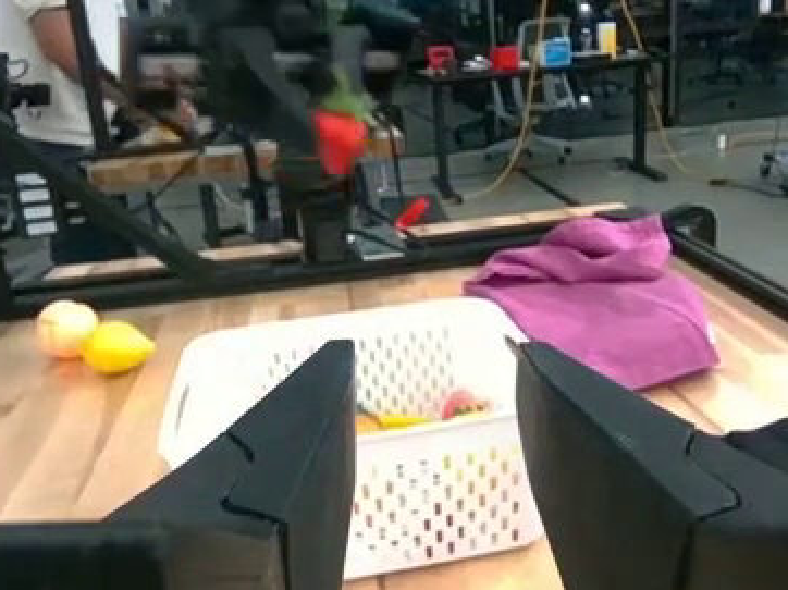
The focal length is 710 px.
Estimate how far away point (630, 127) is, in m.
4.595
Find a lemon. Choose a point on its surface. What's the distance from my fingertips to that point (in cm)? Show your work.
Where the fingertips would meet: at (455, 371), depth ≈ 10.9 cm
Lemon: at (116, 349), depth ≈ 58.9 cm
Ahead = object depth - fingertip depth = 58.9 - 10.9 = 48.0 cm
Right of the fingertips ≈ -23.5 cm
Down from the fingertips ≈ 6.3 cm
Distance = √(ahead² + right² + down²) = √(48.0² + (-23.5)² + 6.3²) = 53.8 cm
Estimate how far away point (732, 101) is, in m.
4.406
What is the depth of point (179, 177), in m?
1.769
